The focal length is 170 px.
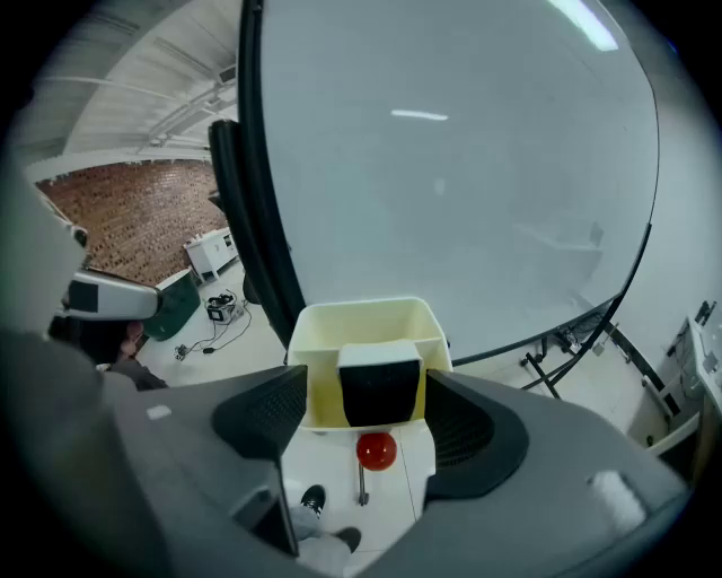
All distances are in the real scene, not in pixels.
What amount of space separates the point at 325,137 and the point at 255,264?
110 millimetres

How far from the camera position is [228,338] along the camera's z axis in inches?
53.67

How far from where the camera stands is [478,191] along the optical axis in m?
0.11

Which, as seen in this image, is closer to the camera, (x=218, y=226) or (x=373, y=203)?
(x=373, y=203)

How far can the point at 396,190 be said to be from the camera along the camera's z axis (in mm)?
114

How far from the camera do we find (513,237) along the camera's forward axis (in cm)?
13.3

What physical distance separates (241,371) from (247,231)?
4.822ft

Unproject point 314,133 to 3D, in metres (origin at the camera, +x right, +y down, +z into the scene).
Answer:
(-0.032, -0.102, 0.089)

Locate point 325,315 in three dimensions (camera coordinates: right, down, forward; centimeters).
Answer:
(-3.5, 2.8, 16.0)

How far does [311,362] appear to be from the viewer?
127mm

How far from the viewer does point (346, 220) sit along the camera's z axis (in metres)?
0.12

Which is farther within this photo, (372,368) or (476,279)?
(476,279)

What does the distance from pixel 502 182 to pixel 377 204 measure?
11.2 centimetres

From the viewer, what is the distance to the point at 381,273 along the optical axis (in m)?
0.15

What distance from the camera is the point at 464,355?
231mm

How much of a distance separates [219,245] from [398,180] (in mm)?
3721

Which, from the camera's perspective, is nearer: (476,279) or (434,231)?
(434,231)

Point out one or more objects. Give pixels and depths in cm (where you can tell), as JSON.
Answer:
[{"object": "black eraser", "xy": [381, 388], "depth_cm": 9.6}, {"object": "red ball", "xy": [376, 452]}, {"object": "pale yellow whiteboard box", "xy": [318, 338], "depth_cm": 16.7}]
